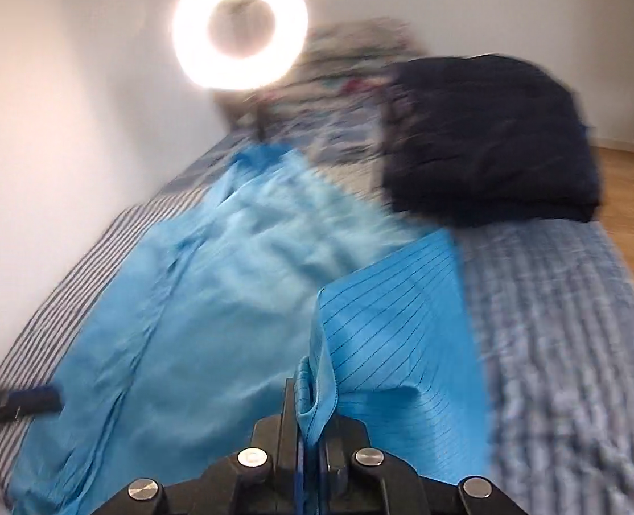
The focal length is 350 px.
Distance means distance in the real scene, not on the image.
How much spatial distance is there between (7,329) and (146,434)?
1.805ft

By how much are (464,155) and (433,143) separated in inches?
1.79

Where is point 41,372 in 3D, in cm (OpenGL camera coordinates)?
(-44.5, -17.3, -41.7)

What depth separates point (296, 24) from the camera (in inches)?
28.34

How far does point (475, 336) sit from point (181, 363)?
320 millimetres

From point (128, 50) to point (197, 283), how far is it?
897mm

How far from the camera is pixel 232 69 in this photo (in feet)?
2.41

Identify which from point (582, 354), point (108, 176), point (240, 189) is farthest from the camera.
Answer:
point (108, 176)

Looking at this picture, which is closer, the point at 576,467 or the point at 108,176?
the point at 576,467

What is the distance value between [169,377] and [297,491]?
34.0 cm

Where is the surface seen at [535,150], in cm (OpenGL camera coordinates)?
(27.6, 14.2, -37.0)

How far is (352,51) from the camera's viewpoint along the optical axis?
1084 mm

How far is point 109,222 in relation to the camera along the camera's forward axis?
85.1cm

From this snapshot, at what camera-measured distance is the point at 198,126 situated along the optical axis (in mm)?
1243

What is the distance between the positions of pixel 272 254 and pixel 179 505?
447 mm

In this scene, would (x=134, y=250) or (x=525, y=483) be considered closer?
(x=525, y=483)

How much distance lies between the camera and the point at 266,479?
6.9cm

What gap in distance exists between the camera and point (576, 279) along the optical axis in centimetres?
33.9

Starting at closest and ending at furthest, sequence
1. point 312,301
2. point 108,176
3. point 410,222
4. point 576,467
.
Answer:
point 576,467 → point 312,301 → point 410,222 → point 108,176

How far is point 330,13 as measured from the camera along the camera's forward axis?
4.532 feet

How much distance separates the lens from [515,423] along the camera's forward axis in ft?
0.77

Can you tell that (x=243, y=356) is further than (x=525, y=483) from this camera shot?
Yes

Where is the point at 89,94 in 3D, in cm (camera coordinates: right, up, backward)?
(-61.2, 47.3, -74.7)
